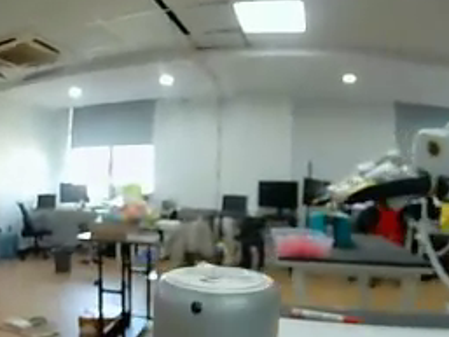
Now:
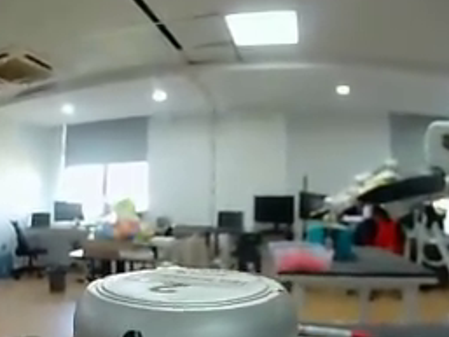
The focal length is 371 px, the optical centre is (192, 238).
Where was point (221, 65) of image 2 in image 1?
[228, 51]
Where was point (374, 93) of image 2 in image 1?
[380, 82]
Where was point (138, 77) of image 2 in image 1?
[146, 62]
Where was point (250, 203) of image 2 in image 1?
[255, 188]
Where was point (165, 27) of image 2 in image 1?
[173, 13]
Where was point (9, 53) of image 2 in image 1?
[17, 37]
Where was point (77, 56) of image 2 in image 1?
[85, 41]
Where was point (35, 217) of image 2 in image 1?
[41, 198]
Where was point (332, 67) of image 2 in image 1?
[339, 55]
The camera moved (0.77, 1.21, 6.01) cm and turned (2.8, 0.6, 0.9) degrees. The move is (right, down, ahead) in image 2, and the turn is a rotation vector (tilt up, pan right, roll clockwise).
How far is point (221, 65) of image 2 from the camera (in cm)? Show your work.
In image 1: (228, 51)
Lens distortion: too large to triangulate
Estimated depth ≈ 367.6 cm
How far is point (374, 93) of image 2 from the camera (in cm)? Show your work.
In image 1: (380, 82)
Lens distortion: too large to triangulate
Estimated depth ≈ 398.3 cm
